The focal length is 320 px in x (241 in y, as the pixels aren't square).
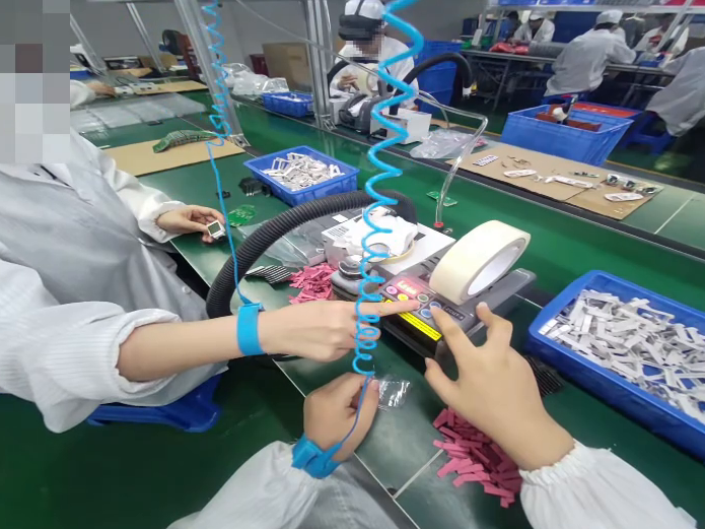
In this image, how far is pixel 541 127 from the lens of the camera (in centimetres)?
164.0

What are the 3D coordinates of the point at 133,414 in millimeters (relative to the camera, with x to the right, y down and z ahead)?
(-587, 535, 922)

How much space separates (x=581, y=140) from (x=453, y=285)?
193.6cm

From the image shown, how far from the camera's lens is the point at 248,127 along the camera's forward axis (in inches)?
54.32

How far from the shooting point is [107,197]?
56.2cm

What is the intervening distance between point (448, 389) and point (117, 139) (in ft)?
5.242

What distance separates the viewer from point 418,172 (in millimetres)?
1019

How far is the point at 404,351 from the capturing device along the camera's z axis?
43.0 cm

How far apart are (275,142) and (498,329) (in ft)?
4.500

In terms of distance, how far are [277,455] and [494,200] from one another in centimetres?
72.6

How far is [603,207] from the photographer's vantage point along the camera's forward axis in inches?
27.00

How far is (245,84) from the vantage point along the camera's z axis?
1727 mm

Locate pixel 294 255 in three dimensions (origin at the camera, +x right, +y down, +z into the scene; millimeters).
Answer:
(-101, -23, 574)

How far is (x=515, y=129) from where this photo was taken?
68.94 inches

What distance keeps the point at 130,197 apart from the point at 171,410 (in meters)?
0.788

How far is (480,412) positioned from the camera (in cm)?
26.0

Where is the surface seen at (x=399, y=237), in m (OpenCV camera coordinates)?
(0.063, -0.046, 0.406)

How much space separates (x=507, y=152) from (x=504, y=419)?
3.300 feet
